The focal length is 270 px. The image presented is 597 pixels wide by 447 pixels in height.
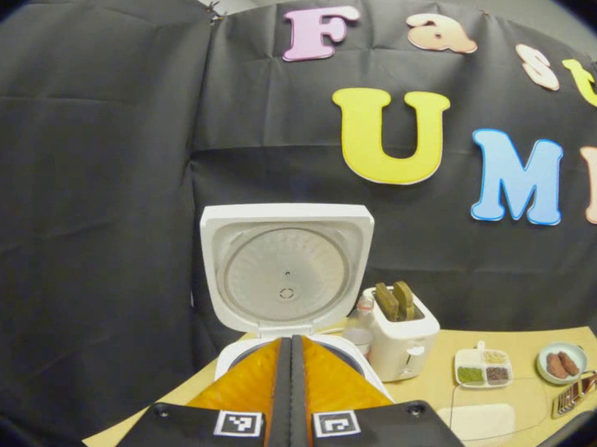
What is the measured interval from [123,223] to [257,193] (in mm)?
457

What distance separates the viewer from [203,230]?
363mm

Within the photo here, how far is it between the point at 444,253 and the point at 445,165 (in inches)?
11.91

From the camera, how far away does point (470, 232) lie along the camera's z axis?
0.676 metres

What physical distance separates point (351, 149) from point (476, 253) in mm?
542

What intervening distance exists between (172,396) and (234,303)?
1.015 ft

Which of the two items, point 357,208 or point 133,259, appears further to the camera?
point 133,259

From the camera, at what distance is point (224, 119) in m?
0.884

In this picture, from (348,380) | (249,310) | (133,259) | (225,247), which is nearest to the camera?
(348,380)

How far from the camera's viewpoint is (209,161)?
0.902 meters

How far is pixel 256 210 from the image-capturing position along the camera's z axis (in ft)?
1.262

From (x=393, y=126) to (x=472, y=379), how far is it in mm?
821

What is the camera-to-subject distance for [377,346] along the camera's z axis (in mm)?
464

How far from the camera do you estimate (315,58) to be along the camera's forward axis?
0.768 m

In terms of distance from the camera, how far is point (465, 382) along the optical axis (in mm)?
394

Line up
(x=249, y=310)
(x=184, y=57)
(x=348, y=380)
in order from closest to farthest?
(x=348, y=380) < (x=249, y=310) < (x=184, y=57)

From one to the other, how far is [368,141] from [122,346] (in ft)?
3.560

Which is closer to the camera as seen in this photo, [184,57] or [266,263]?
[266,263]

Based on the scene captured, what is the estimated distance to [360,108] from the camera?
0.720 metres

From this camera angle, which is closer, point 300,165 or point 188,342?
point 300,165

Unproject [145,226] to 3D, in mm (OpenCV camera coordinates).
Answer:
(-497, 10, 746)

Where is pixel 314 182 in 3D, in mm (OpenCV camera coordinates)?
(49, -147, 806)

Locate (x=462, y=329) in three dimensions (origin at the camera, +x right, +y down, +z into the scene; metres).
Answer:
(0.597, 0.429, 0.732)
